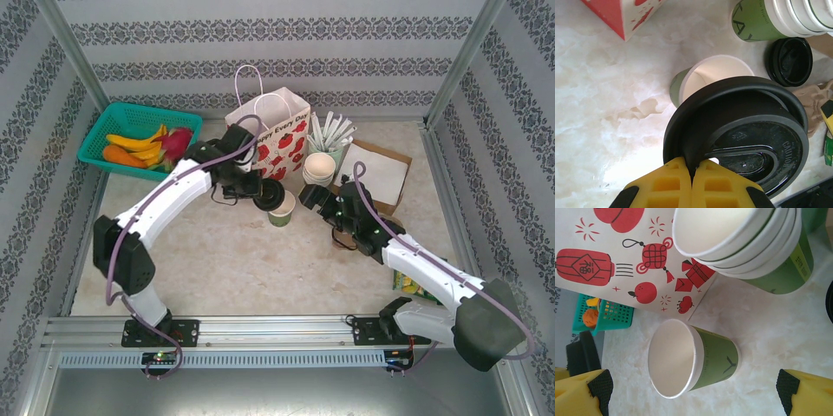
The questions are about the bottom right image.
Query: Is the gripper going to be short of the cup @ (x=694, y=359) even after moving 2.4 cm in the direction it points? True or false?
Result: True
